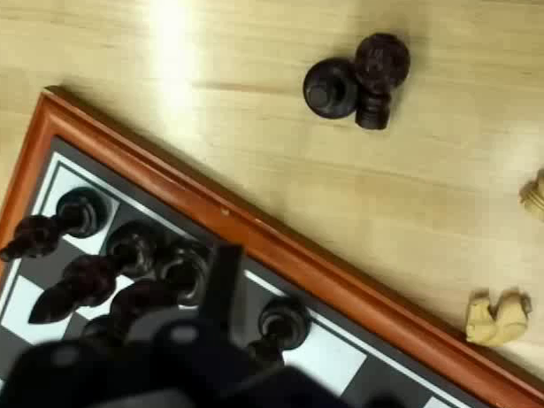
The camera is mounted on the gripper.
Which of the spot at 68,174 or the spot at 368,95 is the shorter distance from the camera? the spot at 368,95
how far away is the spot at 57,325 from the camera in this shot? around 397 mm
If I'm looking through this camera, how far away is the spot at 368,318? around 333 mm
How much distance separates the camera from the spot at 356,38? around 311 mm
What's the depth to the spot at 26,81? around 377 mm
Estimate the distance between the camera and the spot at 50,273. around 388 mm
